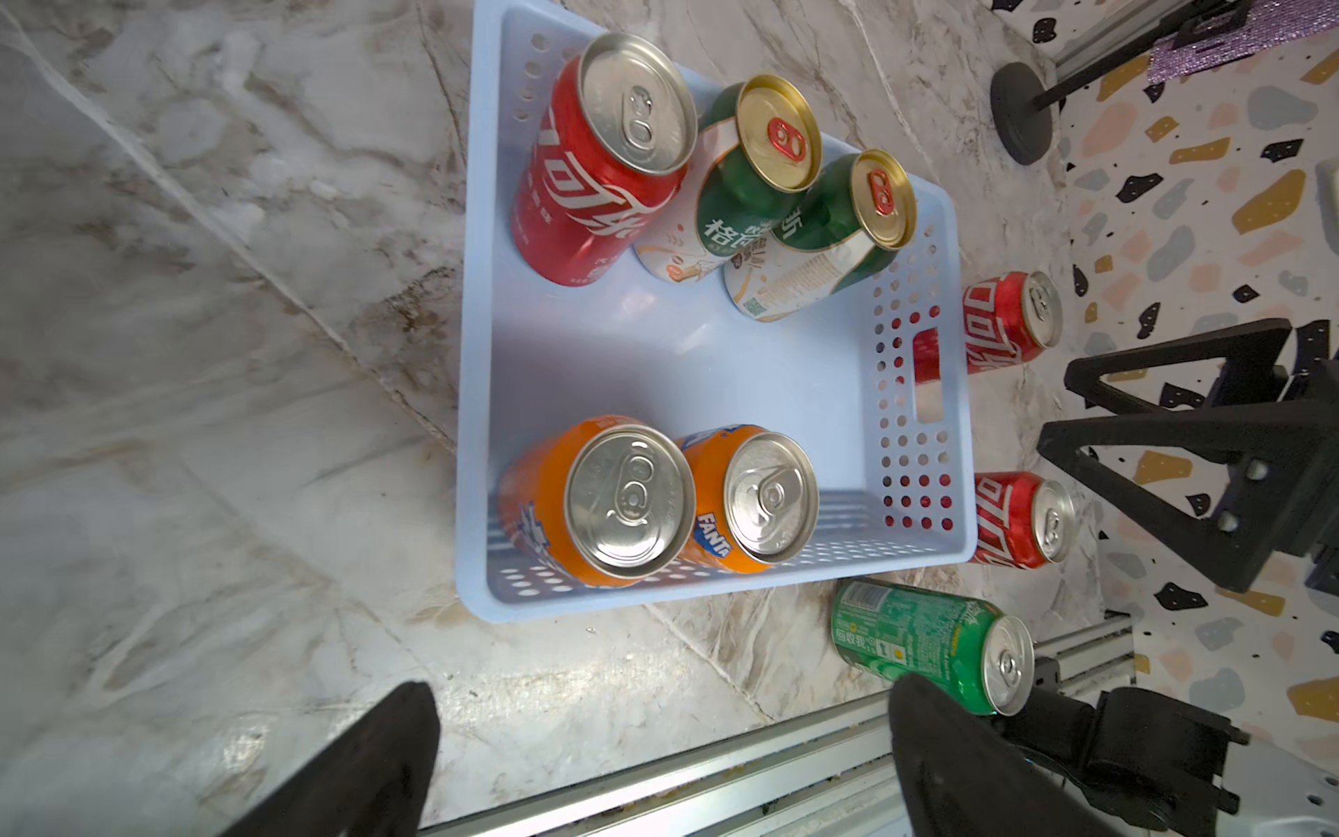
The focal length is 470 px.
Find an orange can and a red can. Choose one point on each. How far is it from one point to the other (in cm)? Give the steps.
Orange can: at (597, 495), depth ≈ 16.9 cm
Red can: at (616, 141), depth ≈ 18.3 cm
Gap in the image plane ≈ 12.8 cm
Depth gap = 18.3 - 16.9 = 1.4 cm
Distance = √(gap in the image plane² + depth gap²) = √(12.8² + 1.4²) = 12.9 cm
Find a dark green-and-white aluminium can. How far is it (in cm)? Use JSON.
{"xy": [946, 637], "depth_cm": 28.9}
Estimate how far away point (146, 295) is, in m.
0.200
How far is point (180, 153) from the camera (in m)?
0.209
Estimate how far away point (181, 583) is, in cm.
19.9
